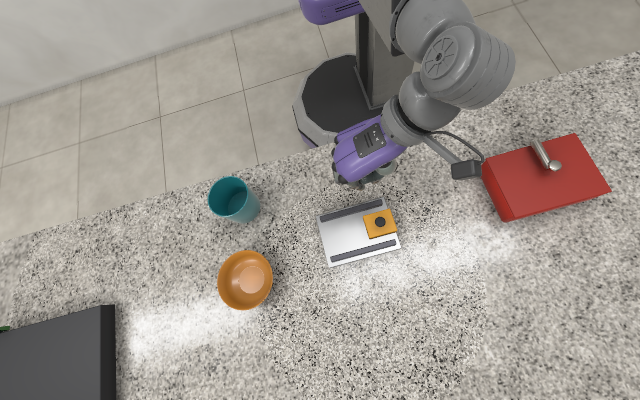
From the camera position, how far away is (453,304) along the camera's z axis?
0.56 metres

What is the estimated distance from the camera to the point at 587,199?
0.55 metres

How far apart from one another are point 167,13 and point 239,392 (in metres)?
2.21

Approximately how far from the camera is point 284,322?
592 mm

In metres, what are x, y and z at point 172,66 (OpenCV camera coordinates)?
(-1.061, -0.960, 2.045)

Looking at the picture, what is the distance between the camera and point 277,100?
182.7cm

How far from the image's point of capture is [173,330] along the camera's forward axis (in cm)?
62.0

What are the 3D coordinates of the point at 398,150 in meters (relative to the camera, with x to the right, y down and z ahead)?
(0.098, -0.062, 0.354)

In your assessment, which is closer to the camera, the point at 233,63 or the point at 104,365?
the point at 104,365

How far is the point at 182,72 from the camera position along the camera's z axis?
2015 millimetres

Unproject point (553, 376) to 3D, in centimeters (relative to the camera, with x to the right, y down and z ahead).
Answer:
(41.1, 31.1, 50.1)

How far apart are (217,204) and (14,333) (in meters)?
0.53

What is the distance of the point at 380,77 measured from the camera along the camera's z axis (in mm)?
1226

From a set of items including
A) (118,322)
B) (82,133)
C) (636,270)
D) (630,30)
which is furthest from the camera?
(82,133)

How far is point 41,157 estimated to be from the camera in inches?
77.70

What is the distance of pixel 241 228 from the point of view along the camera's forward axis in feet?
2.19

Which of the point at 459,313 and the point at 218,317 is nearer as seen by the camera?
the point at 459,313

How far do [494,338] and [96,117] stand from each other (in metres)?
2.55

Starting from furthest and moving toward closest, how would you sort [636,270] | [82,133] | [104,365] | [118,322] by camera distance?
1. [82,133]
2. [118,322]
3. [104,365]
4. [636,270]

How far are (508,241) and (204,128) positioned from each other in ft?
5.86

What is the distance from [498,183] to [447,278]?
0.698ft

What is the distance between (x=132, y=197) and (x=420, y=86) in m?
1.95
